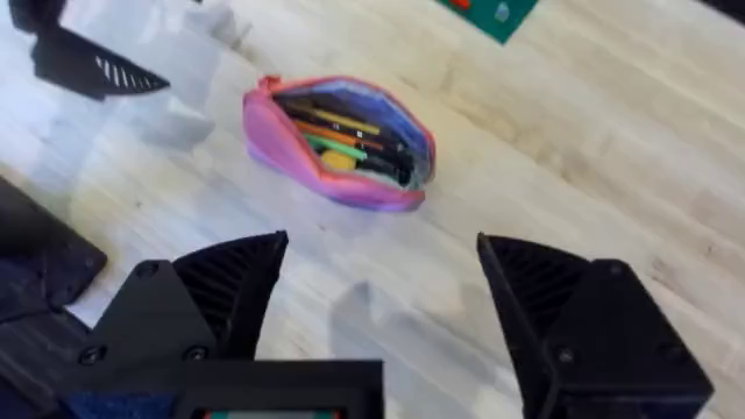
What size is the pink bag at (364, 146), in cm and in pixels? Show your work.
Physical span ≈ 21.5 cm
Edge pixels: (244, 101), (433, 173)
Span in pixels = √((433 − 244)² + (173 − 101)²) = 202 px
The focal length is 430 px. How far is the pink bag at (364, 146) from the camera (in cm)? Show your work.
Depth = focal length × physical span / span in pixels = 430 × 21.5 / 202 = 45.8 cm
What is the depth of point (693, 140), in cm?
52.1
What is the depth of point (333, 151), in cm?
47.9
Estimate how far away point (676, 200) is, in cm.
50.5
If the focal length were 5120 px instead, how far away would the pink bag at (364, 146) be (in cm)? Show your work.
Depth = focal length × physical span / span in pixels = 5120 × 21.5 / 202 = 545.0 cm
